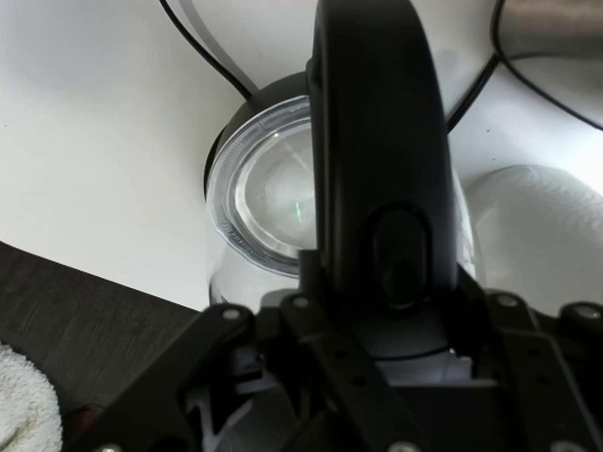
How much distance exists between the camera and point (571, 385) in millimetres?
88

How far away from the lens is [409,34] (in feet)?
0.47

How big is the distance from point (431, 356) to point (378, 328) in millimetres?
18

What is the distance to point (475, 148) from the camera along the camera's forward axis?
36.8cm

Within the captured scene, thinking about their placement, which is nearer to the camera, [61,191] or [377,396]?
[377,396]

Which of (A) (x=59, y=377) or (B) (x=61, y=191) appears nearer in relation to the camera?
(B) (x=61, y=191)

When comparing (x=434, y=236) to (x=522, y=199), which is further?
(x=522, y=199)

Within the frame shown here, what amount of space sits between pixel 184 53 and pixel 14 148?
5.90 inches

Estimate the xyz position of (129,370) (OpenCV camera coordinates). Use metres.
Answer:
(-0.328, 0.274, 0.867)

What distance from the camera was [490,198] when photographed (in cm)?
36.7

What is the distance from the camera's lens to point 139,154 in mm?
354

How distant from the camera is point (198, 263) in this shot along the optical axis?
40.3 centimetres

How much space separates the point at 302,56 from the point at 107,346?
716 mm

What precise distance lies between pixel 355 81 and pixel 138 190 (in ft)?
0.89

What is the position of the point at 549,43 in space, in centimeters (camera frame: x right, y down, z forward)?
(14.0, -10.4, 26.5)

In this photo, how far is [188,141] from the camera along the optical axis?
1.154 ft

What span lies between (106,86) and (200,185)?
0.10 meters

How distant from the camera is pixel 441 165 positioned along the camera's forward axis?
0.454 feet

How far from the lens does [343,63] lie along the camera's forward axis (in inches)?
5.60

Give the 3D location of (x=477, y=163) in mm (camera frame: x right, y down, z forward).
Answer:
(141, -50, 374)

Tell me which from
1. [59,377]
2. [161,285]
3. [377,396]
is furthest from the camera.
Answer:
[59,377]

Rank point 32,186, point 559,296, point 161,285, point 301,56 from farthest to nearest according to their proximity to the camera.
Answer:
point 161,285
point 32,186
point 301,56
point 559,296

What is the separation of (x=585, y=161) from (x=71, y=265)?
440 millimetres
